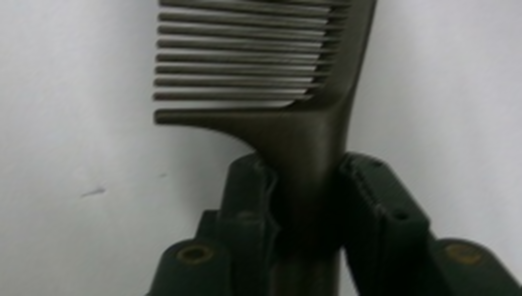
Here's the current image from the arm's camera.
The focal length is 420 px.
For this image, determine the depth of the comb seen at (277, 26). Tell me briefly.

Maybe 9.7 cm.

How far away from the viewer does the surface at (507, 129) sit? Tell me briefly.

14.0 cm.

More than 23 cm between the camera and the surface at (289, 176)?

No

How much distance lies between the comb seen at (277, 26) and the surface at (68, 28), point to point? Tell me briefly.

I'd say 5.5 cm.

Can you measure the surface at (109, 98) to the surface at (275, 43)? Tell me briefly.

It's about 4.8 cm.

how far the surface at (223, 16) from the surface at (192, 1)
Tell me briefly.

Best guess: 0.7 cm.

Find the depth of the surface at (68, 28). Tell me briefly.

About 11.1 cm.

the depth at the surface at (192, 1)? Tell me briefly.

The surface at (192, 1) sits about 9.4 cm away.

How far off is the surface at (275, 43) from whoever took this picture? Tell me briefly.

Around 9.8 cm.

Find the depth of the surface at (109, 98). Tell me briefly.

11.4 cm.

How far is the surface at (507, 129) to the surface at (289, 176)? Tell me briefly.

approx 8.9 cm

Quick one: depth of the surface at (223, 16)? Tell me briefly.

The depth is 9.5 cm.

